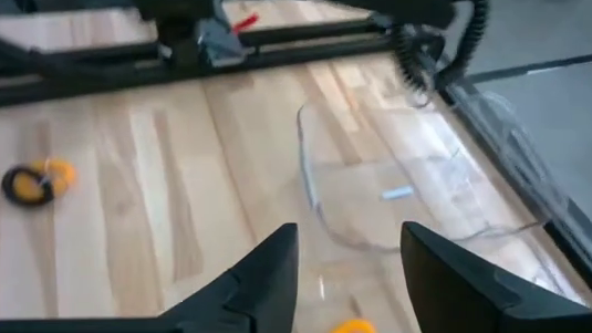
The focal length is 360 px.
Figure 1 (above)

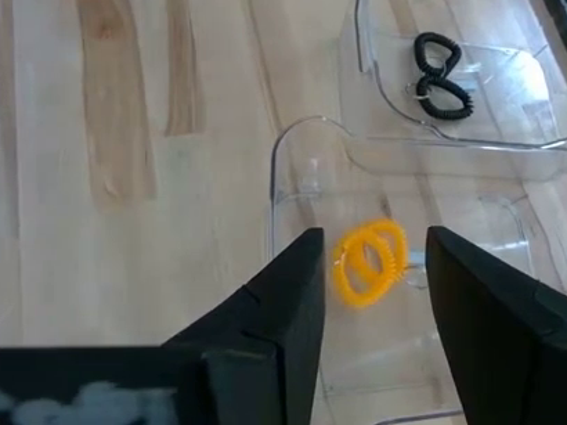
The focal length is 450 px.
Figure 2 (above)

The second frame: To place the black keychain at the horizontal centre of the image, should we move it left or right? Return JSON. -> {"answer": "left"}
